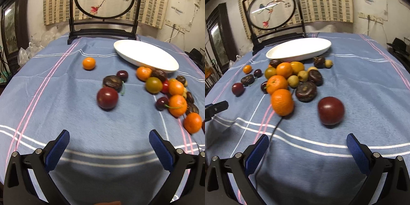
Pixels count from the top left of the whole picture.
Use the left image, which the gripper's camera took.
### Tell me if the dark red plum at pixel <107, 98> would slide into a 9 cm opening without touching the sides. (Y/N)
Y

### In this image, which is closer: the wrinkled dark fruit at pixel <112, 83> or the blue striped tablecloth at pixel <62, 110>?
blue striped tablecloth

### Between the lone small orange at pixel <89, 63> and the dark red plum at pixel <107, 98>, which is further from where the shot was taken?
lone small orange

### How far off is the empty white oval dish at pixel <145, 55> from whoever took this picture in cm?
33.8

